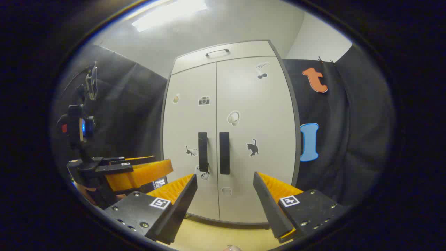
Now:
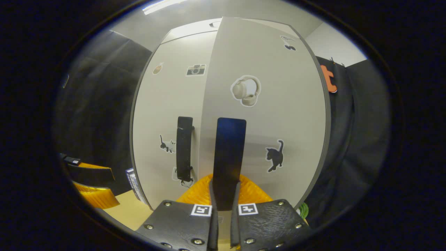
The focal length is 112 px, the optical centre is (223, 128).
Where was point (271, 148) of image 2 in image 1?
[249, 143]
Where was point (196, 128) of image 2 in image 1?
[210, 138]
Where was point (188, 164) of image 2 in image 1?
[206, 162]
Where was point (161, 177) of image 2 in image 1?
[187, 174]
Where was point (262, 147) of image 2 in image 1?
[246, 145]
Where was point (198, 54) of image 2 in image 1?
[203, 88]
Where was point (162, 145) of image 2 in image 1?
[187, 152]
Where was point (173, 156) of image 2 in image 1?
[196, 158]
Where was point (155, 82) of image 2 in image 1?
[176, 109]
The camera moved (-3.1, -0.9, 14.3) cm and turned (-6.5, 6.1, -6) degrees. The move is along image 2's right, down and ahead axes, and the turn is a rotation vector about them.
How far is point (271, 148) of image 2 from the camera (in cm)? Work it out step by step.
Match in image 1: (249, 143)
Lens distortion: too large to triangulate
Depth by eye: about 14.8 cm
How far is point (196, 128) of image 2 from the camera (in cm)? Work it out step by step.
Match in image 1: (210, 138)
Lens distortion: small
Corrected for the turn = (210, 138) rotated by (6.5, -6.1, 6) degrees = (197, 123)
Shift in y = 123 - 128 = -5 px, too small to triangulate
Depth by eye: about 22.7 cm
